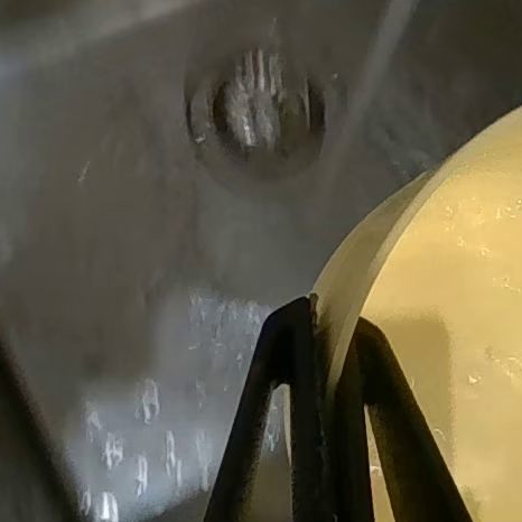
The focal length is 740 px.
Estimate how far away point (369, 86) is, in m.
0.550
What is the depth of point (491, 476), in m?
0.172
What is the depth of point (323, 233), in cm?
53.3
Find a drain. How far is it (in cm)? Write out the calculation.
Pixel: (254, 104)
Endpoints: (188, 113), (325, 113)
Span in pixels = 325 - 188 = 137 px
Real span: about 10.1 cm
Depth = focal length * real span / span in pixels = 740 * 10.1 / 137 = 54.6 cm
